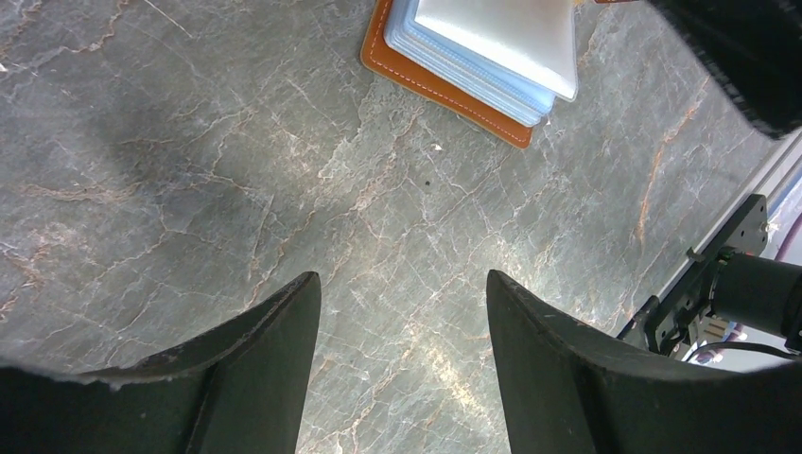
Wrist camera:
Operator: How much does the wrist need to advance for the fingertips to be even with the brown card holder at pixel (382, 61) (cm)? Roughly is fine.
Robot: 8 cm
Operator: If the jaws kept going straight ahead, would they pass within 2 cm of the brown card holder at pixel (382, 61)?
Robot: no
